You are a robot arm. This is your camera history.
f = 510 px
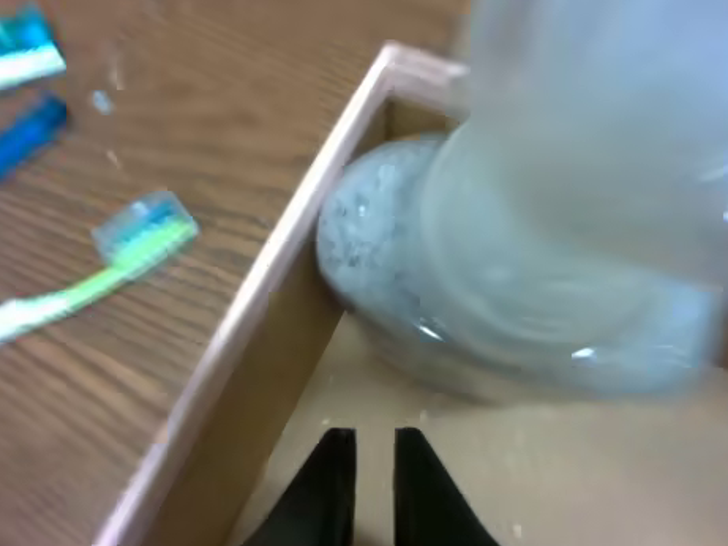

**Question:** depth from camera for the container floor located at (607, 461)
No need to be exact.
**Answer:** The container floor located at (607, 461) sits about 18 cm away.

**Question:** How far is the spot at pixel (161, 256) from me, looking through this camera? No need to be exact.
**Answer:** 21 cm or so.

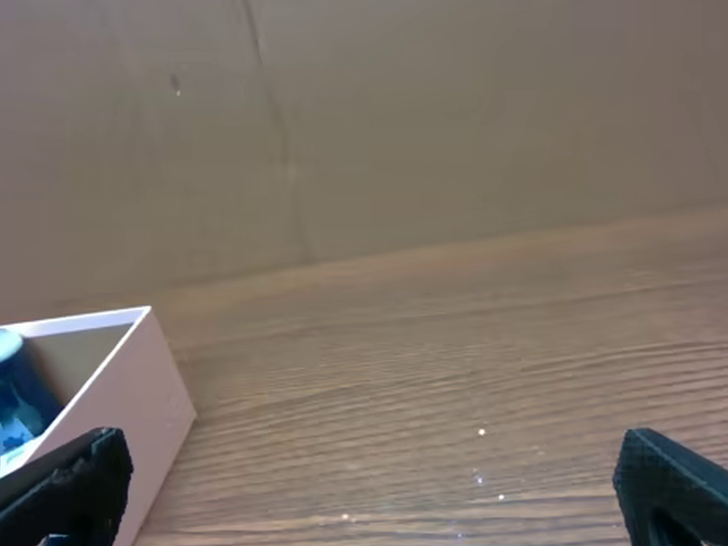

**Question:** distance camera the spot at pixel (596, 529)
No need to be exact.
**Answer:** 27 cm, roughly.

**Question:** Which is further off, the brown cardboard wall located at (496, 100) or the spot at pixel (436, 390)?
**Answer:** The brown cardboard wall located at (496, 100), I'd say.

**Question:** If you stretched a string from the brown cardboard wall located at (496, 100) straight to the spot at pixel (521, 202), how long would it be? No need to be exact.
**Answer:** I get 12 cm.

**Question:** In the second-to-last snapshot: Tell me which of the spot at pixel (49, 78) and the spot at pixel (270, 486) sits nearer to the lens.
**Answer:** The spot at pixel (270, 486) is nearer the lens.

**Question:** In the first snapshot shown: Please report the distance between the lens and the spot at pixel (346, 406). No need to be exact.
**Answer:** Depth: 19 cm.

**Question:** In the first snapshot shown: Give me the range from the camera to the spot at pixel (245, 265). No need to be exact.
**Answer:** That's 21 cm.

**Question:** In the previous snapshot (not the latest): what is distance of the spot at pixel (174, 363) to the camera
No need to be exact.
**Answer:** Around 20 cm.

